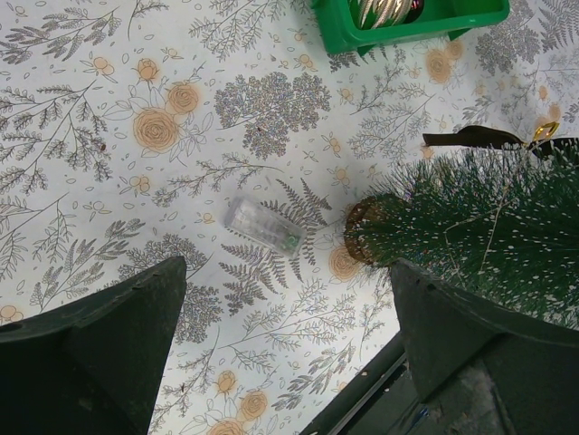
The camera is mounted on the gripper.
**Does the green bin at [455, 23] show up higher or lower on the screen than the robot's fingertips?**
higher

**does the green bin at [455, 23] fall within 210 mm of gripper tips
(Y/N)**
N

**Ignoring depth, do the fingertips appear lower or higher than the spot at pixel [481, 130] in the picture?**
lower

